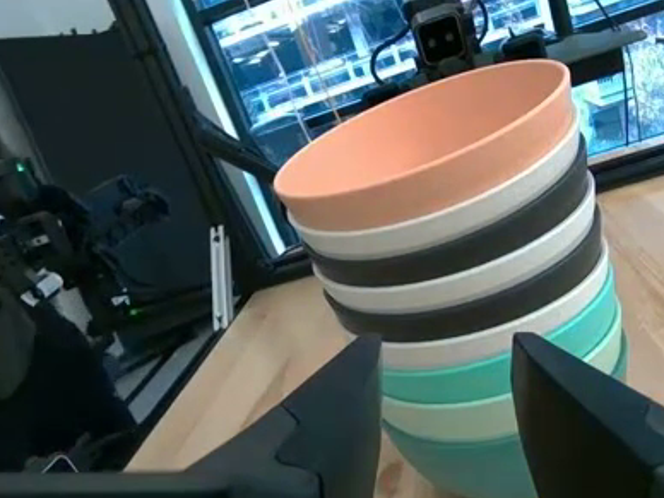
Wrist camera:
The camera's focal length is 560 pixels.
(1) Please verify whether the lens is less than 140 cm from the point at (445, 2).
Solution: yes
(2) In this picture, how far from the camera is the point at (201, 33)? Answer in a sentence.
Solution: Along the camera's viewing axis, the point at (201, 33) is 355.1 cm out.
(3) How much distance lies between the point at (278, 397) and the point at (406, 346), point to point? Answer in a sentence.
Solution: From the point at (278, 397) to the point at (406, 346) it is 30.0 cm.
